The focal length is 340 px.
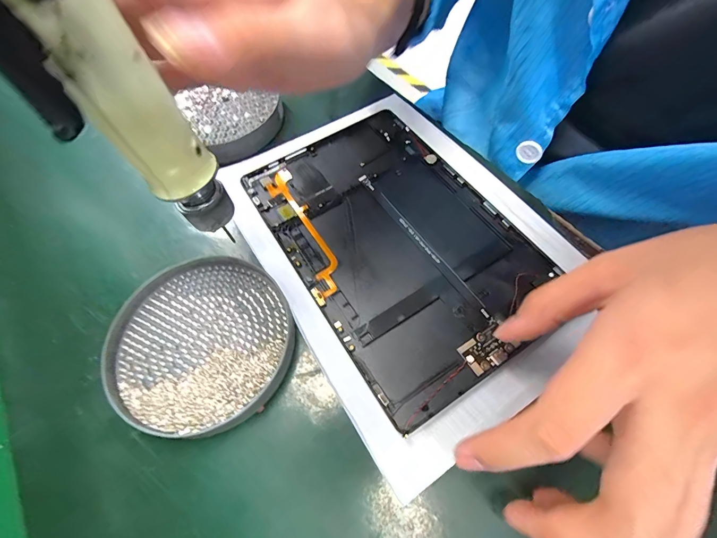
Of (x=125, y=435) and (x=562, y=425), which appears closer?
(x=562, y=425)

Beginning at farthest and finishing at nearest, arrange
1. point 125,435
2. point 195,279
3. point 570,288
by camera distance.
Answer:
1. point 195,279
2. point 125,435
3. point 570,288

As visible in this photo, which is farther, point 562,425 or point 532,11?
point 532,11

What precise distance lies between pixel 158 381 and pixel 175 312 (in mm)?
46

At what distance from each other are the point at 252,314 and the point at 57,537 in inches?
5.89

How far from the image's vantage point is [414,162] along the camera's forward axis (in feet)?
1.00

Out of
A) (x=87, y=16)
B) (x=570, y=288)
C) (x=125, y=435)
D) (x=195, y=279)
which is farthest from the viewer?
(x=195, y=279)

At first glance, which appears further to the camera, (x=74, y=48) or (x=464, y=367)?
(x=464, y=367)

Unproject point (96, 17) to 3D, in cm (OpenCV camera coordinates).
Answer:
(-8.7, -8.3, 11.4)

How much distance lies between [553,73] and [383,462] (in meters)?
0.28

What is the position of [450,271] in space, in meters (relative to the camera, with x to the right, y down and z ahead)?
(0.067, 0.002, 0.249)

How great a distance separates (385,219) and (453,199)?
6.0 cm

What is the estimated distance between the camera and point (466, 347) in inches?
8.75

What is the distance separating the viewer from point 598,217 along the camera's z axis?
10.75 inches

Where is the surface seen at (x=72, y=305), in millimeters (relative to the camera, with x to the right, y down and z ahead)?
(-211, 27, 254)

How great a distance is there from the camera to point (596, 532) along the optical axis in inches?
5.10

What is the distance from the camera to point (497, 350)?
21.9cm

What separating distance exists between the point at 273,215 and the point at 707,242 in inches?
10.14

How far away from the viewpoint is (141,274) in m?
0.27

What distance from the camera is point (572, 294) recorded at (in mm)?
171

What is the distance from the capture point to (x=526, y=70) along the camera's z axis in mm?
238

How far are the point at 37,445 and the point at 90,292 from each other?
0.347 feet

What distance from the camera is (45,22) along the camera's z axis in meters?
0.10
